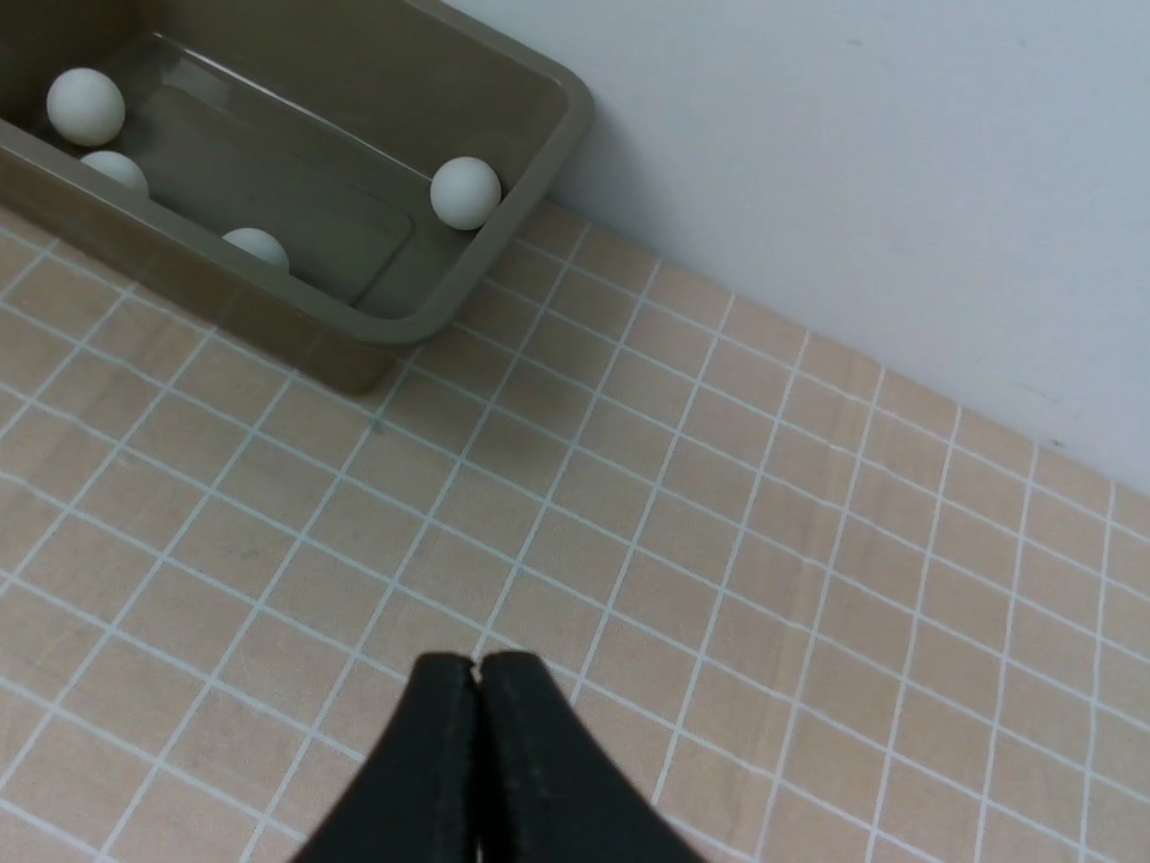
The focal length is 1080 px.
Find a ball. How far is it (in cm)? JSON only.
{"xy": [462, 189], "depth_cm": 59.4}
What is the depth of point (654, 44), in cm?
55.9
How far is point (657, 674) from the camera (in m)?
0.499
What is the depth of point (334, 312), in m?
0.458
